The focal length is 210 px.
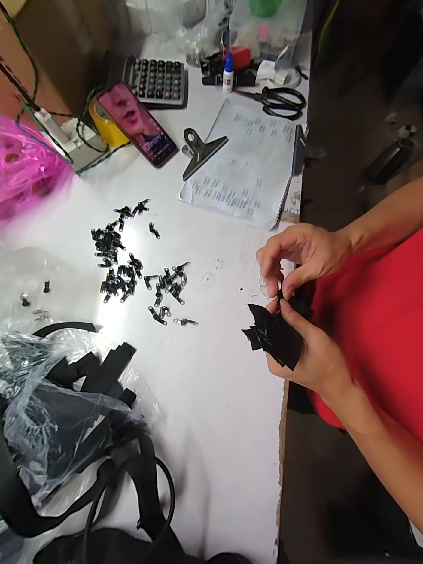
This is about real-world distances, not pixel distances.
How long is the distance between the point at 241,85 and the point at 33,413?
790mm

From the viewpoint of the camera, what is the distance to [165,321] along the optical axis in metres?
0.37

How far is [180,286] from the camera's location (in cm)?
38.7

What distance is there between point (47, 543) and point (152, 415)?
187 mm

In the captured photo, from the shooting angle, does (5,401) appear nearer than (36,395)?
No

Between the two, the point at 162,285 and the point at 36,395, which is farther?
the point at 162,285

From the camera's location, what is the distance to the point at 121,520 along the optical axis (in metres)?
0.29

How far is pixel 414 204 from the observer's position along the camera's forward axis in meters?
0.29

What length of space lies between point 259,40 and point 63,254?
0.70 m

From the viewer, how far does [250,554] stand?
276 millimetres

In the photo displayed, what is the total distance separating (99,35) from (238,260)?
0.67m

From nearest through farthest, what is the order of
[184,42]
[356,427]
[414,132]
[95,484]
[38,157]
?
[356,427]
[95,484]
[38,157]
[184,42]
[414,132]

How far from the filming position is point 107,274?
0.40m

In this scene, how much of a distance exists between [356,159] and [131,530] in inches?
88.90

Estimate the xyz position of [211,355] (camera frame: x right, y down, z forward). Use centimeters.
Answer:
(0.1, 12.8, 35.6)

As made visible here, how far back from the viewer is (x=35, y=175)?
1.385ft

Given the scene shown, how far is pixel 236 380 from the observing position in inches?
13.54

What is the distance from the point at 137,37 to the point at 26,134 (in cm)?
48.1

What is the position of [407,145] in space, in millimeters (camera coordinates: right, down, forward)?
(1127, -785, 1179)

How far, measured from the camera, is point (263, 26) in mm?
487

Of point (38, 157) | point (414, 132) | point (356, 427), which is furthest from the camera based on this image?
point (414, 132)

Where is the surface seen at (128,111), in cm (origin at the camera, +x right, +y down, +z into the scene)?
(-17.5, -35.9, 43.1)

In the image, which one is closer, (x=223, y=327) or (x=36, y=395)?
(x=36, y=395)
